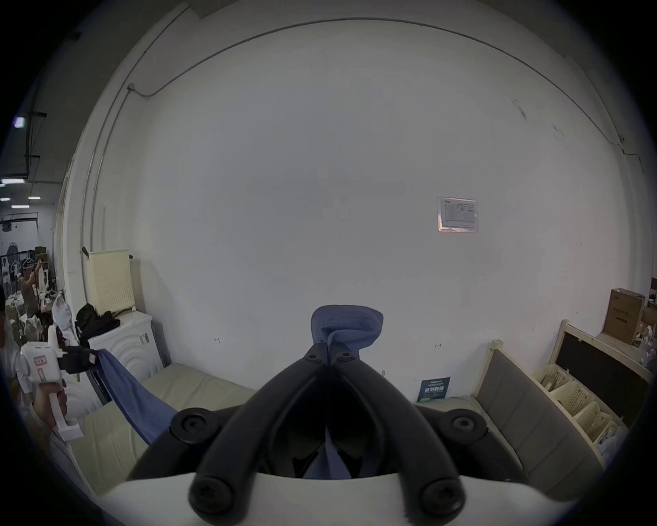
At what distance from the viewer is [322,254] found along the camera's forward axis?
86.8cm

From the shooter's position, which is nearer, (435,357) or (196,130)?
(435,357)

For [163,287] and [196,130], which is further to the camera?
[163,287]

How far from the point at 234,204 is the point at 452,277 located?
113.6cm

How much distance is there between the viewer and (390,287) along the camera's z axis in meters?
0.833

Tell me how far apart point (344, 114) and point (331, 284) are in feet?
2.768

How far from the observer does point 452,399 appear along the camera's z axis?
76.4 centimetres

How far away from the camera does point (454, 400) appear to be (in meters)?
0.753

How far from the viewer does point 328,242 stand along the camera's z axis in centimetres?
86.0

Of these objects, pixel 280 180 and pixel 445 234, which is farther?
pixel 280 180

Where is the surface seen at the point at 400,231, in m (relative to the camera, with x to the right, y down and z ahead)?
(0.314, -0.138, 0.806)

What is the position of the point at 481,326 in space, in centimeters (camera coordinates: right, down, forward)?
(78.7, 32.5, 76.5)

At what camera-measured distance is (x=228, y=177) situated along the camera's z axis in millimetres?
911

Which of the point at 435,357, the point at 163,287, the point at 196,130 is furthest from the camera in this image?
the point at 163,287

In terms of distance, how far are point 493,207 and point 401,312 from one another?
705 millimetres

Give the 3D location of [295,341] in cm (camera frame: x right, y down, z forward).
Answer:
(-16.9, 39.5, 91.8)

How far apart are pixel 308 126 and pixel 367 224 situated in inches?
23.28

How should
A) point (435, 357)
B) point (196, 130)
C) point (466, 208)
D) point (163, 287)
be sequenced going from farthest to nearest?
1. point (163, 287)
2. point (196, 130)
3. point (435, 357)
4. point (466, 208)

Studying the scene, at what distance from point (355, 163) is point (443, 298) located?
0.747 metres

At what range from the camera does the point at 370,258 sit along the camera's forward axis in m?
0.837

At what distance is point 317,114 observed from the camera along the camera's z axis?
0.811m

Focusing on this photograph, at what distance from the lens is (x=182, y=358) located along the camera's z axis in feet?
3.598

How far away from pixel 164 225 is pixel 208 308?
683 millimetres
